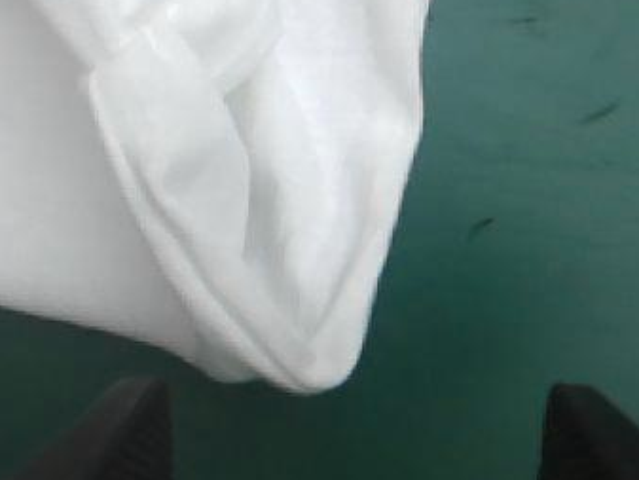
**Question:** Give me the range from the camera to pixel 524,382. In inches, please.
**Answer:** 7.3 inches.

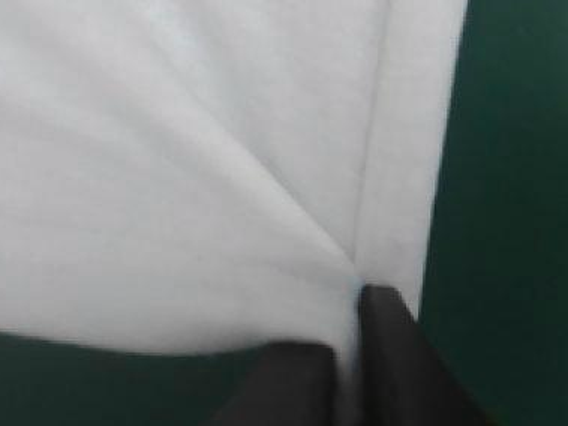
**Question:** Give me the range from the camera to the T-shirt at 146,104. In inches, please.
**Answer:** 5.7 inches.

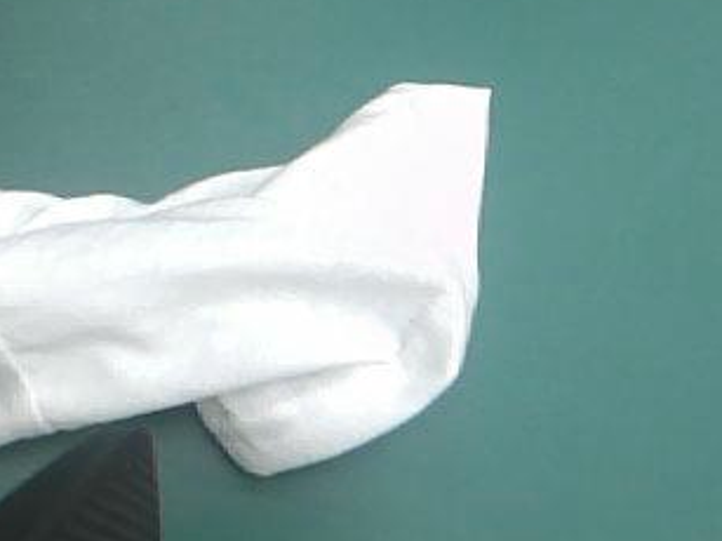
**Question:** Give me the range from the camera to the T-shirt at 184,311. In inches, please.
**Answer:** 12.7 inches.

